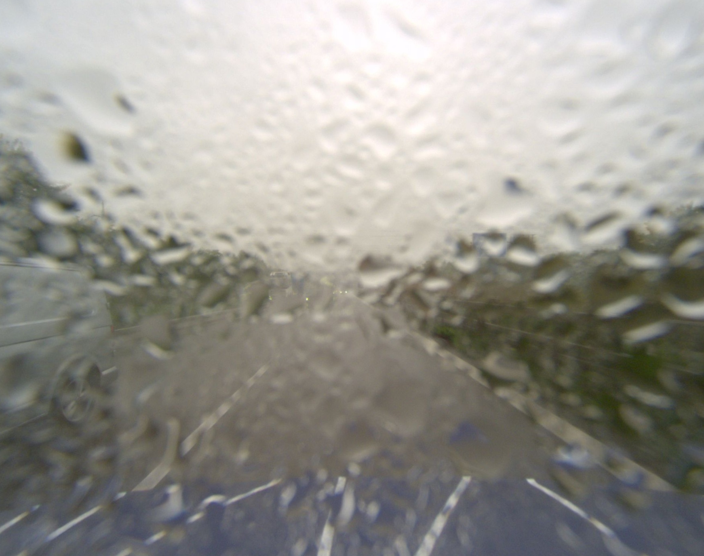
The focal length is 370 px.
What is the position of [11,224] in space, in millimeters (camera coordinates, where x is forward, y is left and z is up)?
(20665, 19479, 2987)

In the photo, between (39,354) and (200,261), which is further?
(200,261)

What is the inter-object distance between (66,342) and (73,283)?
758 mm

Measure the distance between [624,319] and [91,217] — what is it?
119 feet

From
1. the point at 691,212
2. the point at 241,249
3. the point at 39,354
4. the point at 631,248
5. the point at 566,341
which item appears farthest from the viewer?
the point at 241,249

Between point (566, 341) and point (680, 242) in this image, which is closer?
point (566, 341)

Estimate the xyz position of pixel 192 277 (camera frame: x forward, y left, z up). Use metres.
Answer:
(46.27, 20.37, -0.03)

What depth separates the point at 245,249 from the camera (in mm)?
78533

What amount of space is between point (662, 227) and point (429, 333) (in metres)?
36.4

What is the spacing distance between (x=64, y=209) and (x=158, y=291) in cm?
1174

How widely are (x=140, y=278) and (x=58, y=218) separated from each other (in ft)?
36.3

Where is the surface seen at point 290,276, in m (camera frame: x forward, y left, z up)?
(44.94, 7.64, 0.14)

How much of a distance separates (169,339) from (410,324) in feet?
32.1

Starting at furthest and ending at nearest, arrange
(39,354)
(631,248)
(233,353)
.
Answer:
(631,248) > (233,353) > (39,354)

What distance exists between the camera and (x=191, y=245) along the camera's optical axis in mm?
53070

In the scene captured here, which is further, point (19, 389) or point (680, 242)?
point (680, 242)

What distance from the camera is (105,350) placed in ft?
15.2

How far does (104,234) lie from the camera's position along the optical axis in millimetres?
30092

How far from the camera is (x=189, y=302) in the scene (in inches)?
1546

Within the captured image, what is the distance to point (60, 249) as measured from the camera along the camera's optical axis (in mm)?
25771

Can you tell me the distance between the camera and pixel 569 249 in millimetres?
53709

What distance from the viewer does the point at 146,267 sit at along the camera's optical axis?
37282 millimetres

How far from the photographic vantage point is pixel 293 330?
29.3 feet
